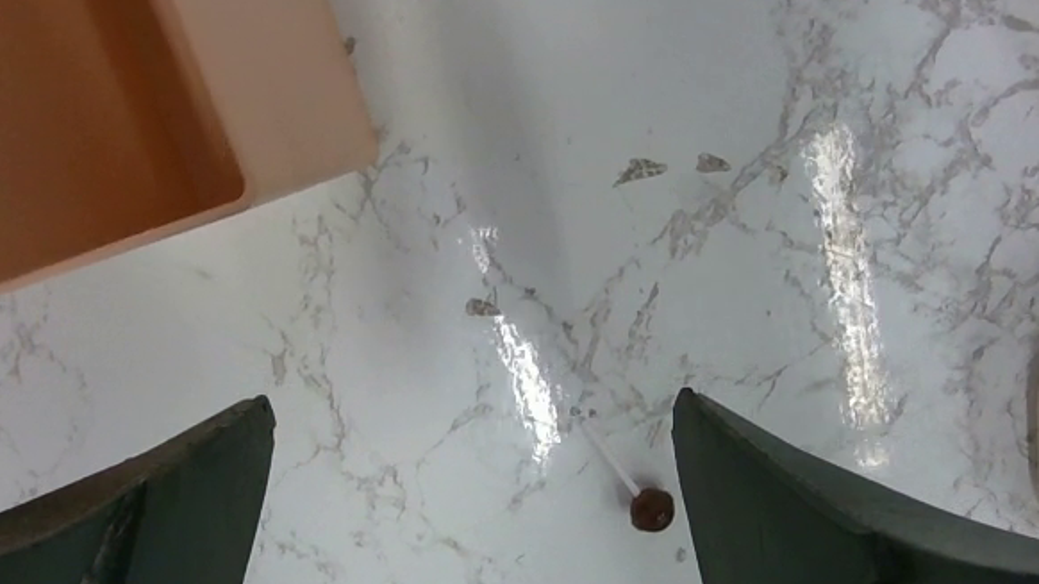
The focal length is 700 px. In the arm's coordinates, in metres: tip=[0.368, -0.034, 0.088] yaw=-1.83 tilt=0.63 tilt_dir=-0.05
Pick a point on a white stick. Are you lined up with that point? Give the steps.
White stick: at (597, 440)
Spot straight below the gripper: (508, 323)
Error right in the image ≈ 0.029 m
Error up in the image ≈ -0.038 m
Image right, in the arm's axes = (cos(yaw), sin(yaw)) = (cos(-1.83), sin(-1.83)) = (-0.256, -0.967)
Image up, in the arm's axes = (-sin(yaw), cos(yaw)) = (0.967, -0.256)
Move = error right · image right + error up · image up = 0.029 · (-0.256, -0.967) + (-0.038) · (0.967, -0.256) = (-0.044, -0.018) m
New position = tip + move = (0.368, -0.034) + (-0.044, -0.018) = (0.324, -0.052) m
Distance to move = √((-0.044)² + (-0.018)²) = 0.048 m
Lined up (within 0.02 m)? 0.048 ≥ 0.02, so no
